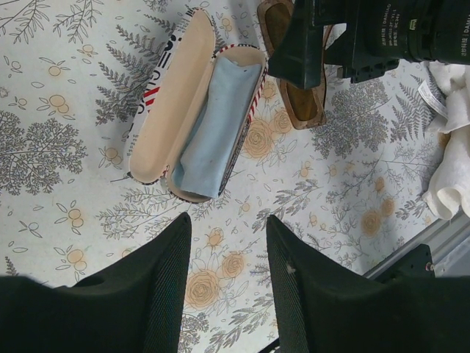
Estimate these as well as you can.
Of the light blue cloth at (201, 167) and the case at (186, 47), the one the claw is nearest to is the light blue cloth.
